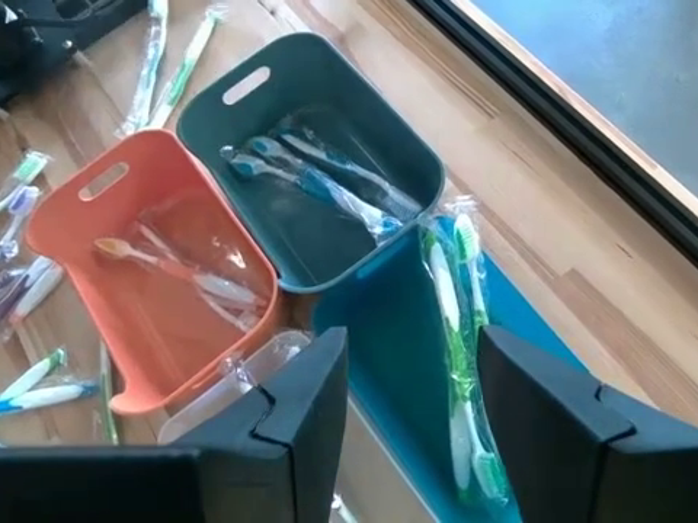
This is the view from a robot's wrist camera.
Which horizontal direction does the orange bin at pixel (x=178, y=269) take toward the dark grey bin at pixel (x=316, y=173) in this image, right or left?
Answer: right
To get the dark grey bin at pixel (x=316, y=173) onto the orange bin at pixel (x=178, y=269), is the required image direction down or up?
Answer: down
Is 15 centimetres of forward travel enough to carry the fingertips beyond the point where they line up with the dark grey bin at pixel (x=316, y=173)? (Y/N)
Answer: N
